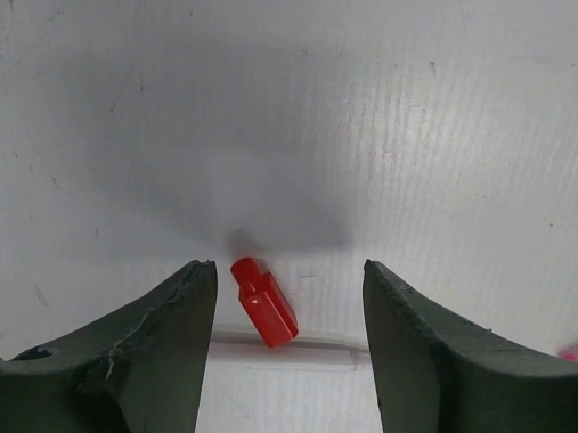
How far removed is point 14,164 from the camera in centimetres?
14.4

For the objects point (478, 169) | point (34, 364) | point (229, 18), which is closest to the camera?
point (34, 364)

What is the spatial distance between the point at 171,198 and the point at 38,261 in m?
0.054

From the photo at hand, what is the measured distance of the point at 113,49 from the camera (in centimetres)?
13.4

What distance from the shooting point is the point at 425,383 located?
0.078 metres

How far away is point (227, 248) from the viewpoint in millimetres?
160

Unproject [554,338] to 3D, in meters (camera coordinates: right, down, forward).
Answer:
(0.110, 0.051, 0.184)

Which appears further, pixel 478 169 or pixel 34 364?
pixel 478 169

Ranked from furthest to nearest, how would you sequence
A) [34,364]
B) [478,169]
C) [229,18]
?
[478,169] > [229,18] > [34,364]

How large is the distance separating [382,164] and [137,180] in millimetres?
83

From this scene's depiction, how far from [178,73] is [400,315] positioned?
0.317 feet

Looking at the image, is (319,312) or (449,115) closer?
(449,115)

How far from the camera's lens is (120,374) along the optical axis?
0.068 meters

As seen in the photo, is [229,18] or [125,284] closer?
[229,18]

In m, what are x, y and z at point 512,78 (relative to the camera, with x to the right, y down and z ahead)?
(0.073, -0.045, 0.145)

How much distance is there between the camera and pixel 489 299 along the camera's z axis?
6.88 inches

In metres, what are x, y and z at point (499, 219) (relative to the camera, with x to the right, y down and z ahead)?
(0.077, 0.001, 0.163)

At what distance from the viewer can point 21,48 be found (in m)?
0.132

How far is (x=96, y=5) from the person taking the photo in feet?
0.424

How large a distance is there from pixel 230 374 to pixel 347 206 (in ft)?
0.273

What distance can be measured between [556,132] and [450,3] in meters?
0.058

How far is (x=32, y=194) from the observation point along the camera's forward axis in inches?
5.83
